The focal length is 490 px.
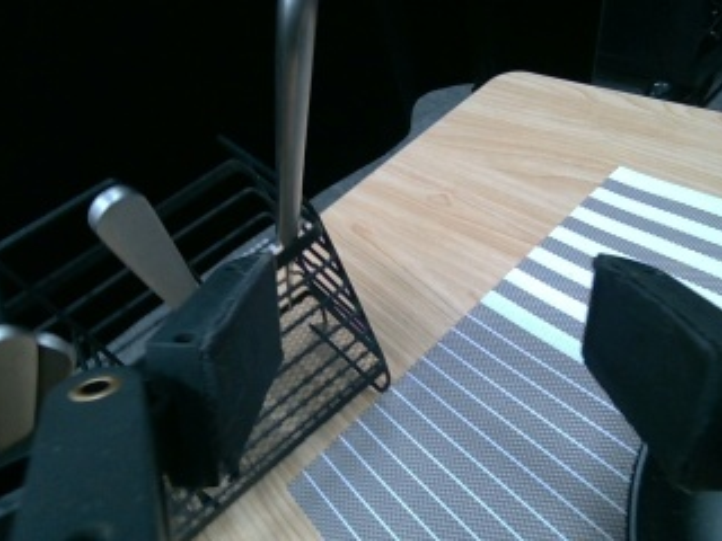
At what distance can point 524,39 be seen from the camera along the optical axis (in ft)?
4.099

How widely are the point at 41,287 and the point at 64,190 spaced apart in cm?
79.1

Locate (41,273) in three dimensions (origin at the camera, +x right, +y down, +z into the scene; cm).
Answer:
(-58.1, 0.6, 92.8)

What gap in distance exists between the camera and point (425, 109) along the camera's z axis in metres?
1.457

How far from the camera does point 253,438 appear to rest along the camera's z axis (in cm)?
28.2

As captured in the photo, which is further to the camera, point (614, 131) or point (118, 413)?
point (614, 131)

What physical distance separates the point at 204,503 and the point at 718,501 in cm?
23.3

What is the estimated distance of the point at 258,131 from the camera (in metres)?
1.079

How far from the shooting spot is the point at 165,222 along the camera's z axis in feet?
3.391

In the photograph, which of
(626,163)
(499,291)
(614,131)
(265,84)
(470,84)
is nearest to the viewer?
(499,291)

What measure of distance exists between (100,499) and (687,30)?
1.526 m

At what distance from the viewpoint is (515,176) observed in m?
0.363

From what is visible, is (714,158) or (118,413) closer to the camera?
(118,413)

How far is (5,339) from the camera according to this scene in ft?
0.401

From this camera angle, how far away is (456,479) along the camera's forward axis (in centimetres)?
23.2

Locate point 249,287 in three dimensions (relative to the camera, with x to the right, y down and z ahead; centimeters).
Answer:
(-2.0, 0.3, 8.8)

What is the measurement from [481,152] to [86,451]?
0.381 m
